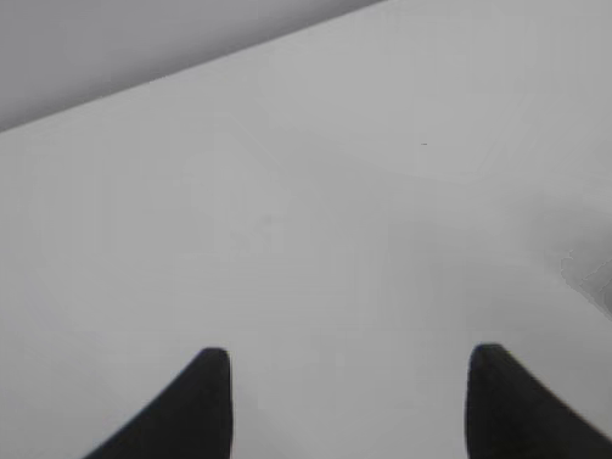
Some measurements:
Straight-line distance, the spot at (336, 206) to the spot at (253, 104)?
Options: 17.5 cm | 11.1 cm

11.1 cm

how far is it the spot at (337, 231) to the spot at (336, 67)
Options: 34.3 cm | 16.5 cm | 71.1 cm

16.5 cm

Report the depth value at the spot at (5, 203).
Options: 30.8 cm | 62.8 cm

30.8 cm

